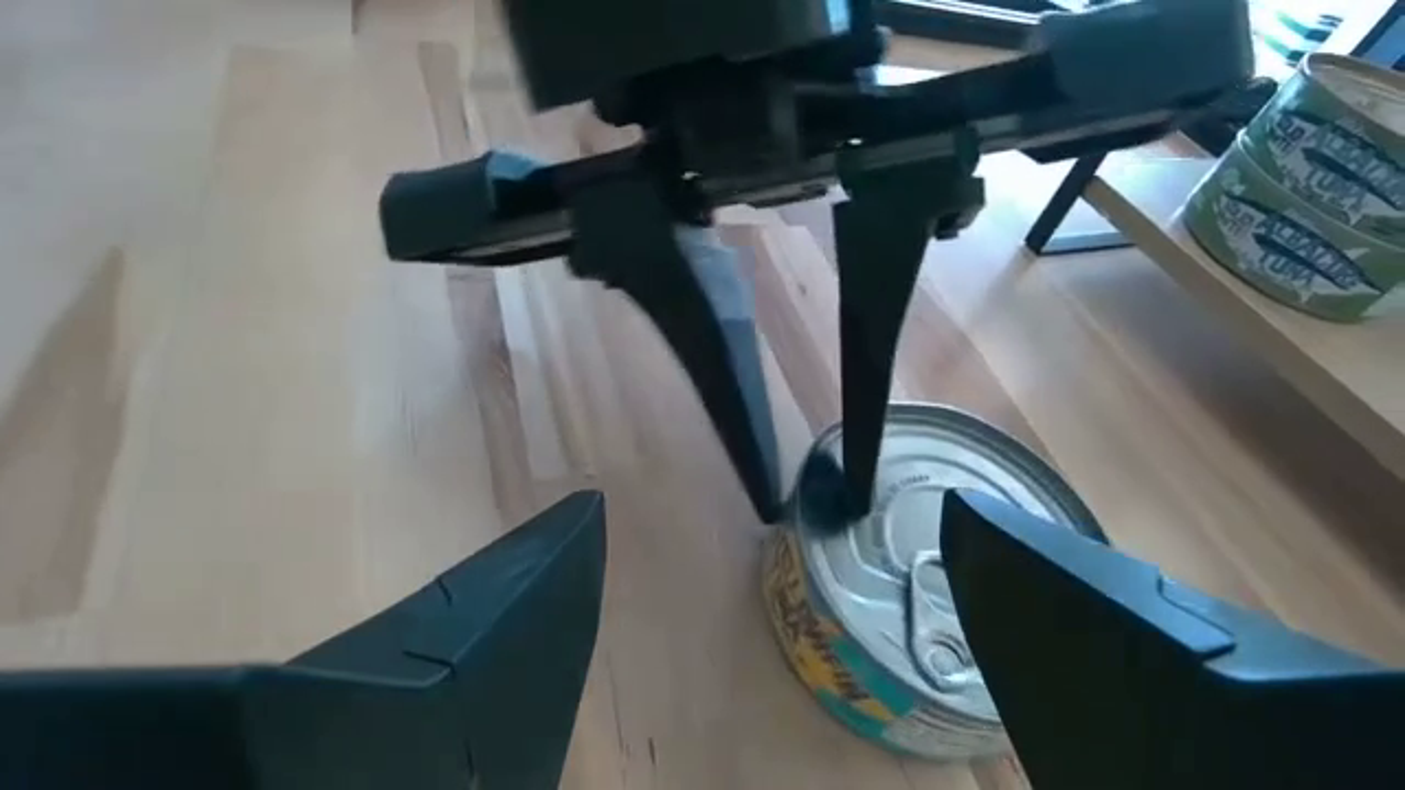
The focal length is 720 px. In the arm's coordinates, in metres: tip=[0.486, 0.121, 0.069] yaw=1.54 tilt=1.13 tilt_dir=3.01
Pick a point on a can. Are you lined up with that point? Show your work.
Can: pixel (857, 591)
Spot straight below the gripper: (694, 697)
Gap right in the picture: about 0.032 m
Gap up in the picture: about 0.016 m
Picture right, in the arm's axes = (cos(yaw), sin(yaw)) = (cos(1.54), sin(1.54)) = (0.031, 1.000)
Picture up, in the arm's axes = (-sin(yaw), cos(yaw)) = (-1.000, 0.031)
Move = gap right * picture right + gap up * picture up = 0.032 * (0.031, 1.000) + 0.016 * (-1.000, 0.031) = (-0.015, 0.032) m
New position = tip + move = (0.486, 0.121) + (-0.015, 0.032) = (0.471, 0.153) m
Length of the move = sqrt((-0.015)^2 + 0.032^2) = 0.035 m
Lined up (within 0.02 m)? 0.035 >= 0.02, so no
